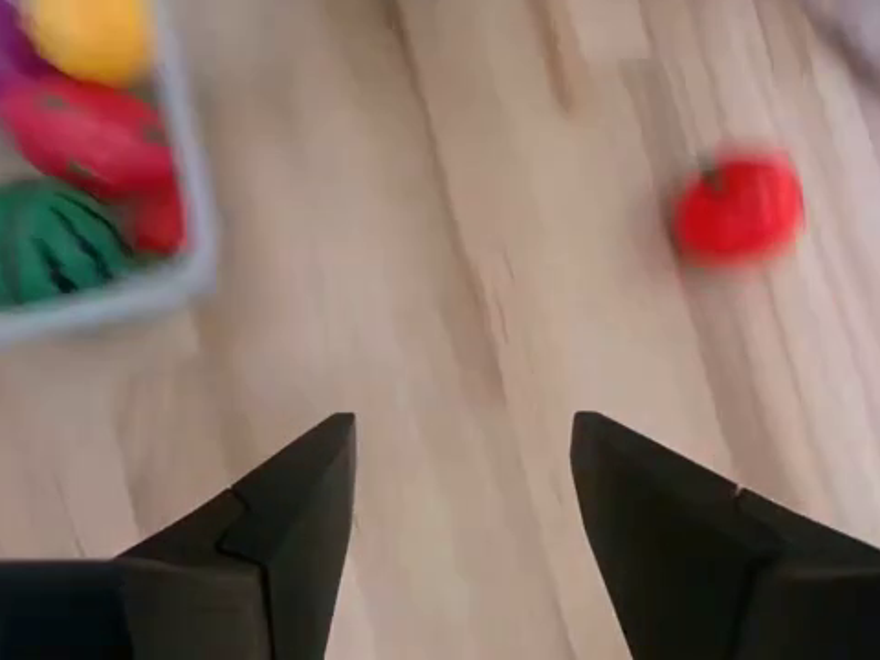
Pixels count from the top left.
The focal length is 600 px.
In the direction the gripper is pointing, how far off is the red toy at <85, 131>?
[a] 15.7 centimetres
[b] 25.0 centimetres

a

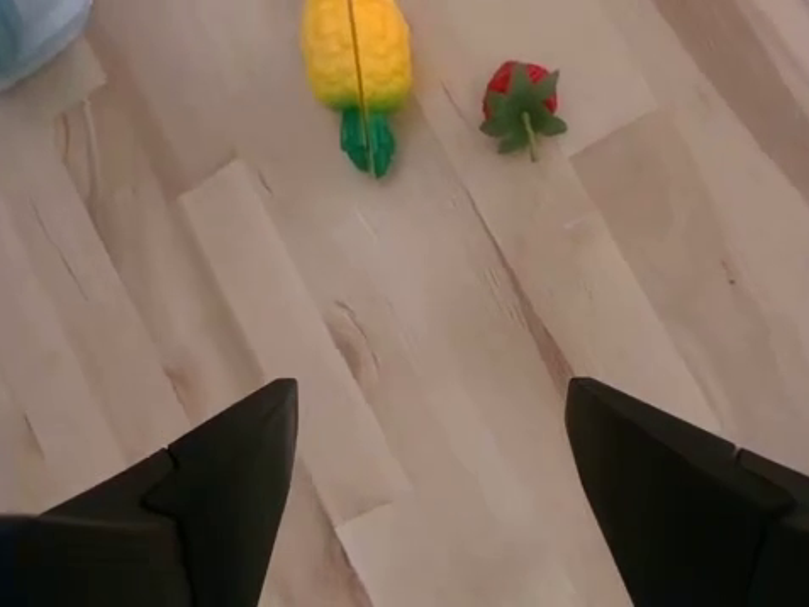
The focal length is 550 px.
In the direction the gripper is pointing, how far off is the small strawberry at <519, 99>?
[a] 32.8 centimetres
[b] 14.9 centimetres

b

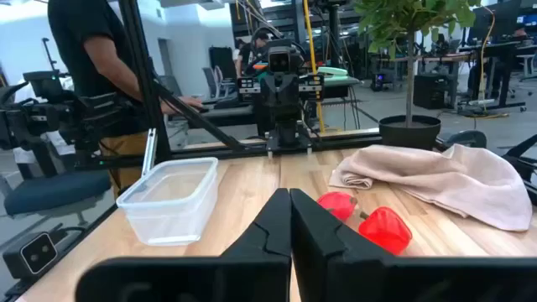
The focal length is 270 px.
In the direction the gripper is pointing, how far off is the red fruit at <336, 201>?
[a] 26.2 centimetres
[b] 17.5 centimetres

a

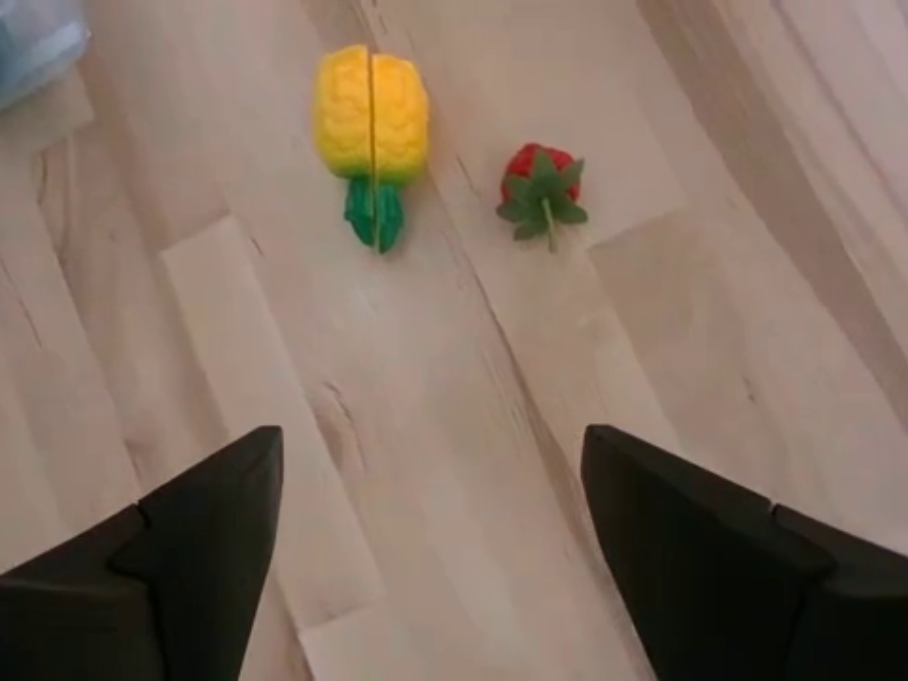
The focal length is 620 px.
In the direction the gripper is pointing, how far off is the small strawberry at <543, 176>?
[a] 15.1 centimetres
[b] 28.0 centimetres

a

